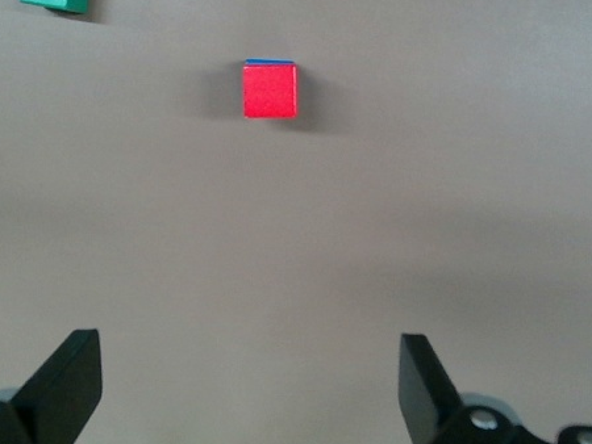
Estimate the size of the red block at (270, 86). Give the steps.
Real size ~ 5.5 cm
Endpoints: (270, 59), (270, 118)
Size in the image = 118 - 59 = 59 px
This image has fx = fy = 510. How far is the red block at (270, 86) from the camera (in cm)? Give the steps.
Distance from the camera = focal length * real size / size in the image = 510 * 5.5 / 59 = 47.5 cm
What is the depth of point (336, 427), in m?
0.65
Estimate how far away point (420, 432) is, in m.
0.12
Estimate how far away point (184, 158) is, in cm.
58.4
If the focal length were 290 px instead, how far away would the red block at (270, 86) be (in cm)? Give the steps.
Distance from the camera = focal length * real size / size in the image = 290 * 5.5 / 59 = 27.0 cm
